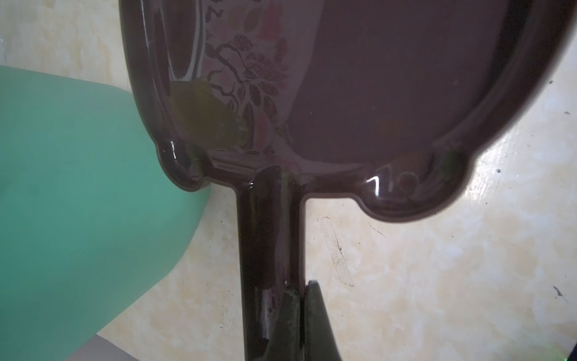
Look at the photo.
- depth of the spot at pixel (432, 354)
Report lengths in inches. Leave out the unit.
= 7.9
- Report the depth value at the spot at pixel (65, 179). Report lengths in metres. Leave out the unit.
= 0.128
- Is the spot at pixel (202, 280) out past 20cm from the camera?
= Yes.
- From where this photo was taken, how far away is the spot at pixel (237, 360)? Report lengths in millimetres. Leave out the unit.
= 296
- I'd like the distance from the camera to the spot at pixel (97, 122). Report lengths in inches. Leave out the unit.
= 6.5
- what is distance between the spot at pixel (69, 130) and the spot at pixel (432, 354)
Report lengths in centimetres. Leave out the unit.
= 32.7
